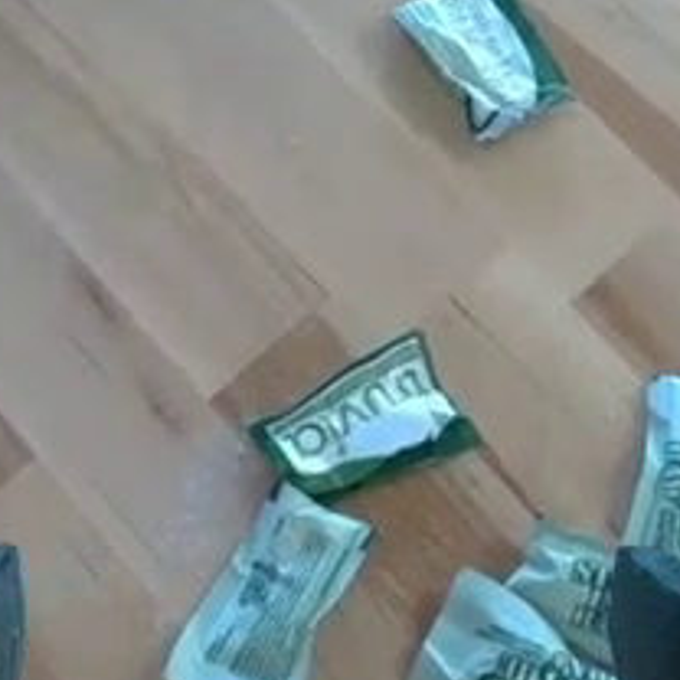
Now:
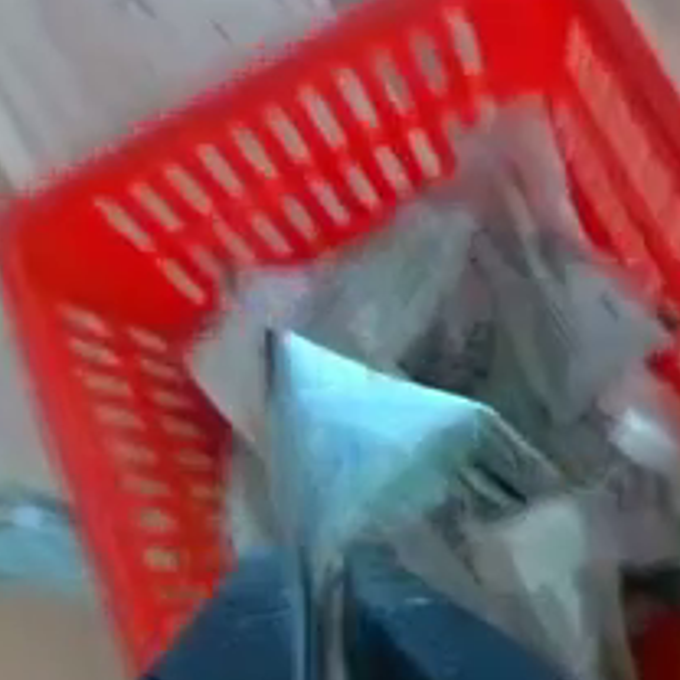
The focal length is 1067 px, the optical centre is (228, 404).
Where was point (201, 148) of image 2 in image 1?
out of view
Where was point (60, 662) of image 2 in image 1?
out of view
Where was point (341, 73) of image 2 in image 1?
out of view
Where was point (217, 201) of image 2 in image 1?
out of view
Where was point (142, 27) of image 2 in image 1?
out of view
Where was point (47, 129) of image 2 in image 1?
out of view
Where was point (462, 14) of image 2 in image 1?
out of view
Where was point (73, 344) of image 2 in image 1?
out of view
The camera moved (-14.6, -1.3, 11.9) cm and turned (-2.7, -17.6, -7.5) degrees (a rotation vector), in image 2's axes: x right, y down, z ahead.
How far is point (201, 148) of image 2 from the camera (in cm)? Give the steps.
Match in image 1: out of view, so can't triangulate
Depth ≈ 19.5 cm
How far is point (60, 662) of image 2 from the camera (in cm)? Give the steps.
Match in image 1: out of view, so can't triangulate
Depth ≈ 23.8 cm
